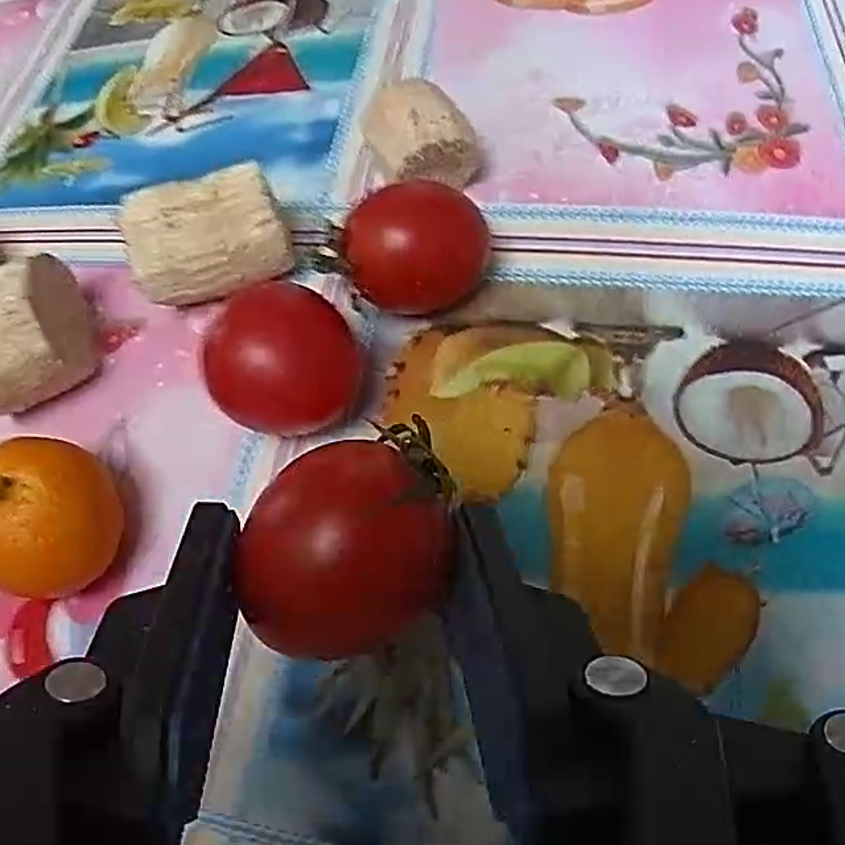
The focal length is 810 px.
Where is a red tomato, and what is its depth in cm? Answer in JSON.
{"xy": [283, 353], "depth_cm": 15.8}
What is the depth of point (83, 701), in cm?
7.3
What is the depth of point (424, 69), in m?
0.237
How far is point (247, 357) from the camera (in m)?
0.159
